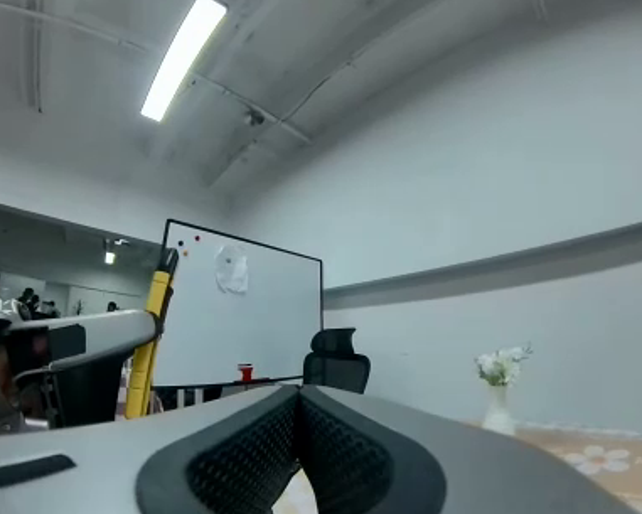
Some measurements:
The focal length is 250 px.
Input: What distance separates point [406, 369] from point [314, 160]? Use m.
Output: 2.019 m
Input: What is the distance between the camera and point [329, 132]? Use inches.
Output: 93.9 in
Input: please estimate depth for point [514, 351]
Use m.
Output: 0.615 m
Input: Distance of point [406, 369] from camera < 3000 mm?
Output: yes
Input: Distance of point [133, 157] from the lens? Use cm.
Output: 262.6 cm
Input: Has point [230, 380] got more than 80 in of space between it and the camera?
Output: no
